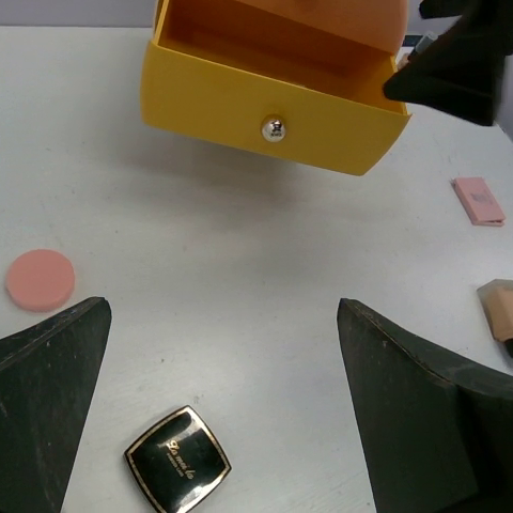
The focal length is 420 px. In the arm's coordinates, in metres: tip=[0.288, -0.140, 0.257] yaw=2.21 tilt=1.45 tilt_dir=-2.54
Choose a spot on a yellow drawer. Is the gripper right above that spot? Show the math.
Yellow drawer: pixel (266, 102)
Where the gripper would land: (151, 425)
Gap right in the image ≈ 0.050 m
Gap up in the image ≈ 0.226 m
Image right, in the arm's axes = (cos(yaw), sin(yaw)) = (cos(2.21), sin(2.21)) = (-0.597, 0.803)
Image up, in the arm's axes = (-sin(yaw), cos(yaw)) = (-0.803, -0.597)
Move = gap right · image right + gap up · image up = 0.050 · (-0.597, 0.803) + 0.226 · (-0.803, -0.597) = (-0.211, -0.095) m
New position = tip + move = (0.288, -0.140) + (-0.211, -0.095) = (0.077, -0.235) m
Length of the move = √((-0.211)² + (-0.095)²) = 0.231 m
Lined up (within 0.02 m)? 0.231 ≥ 0.02, so no
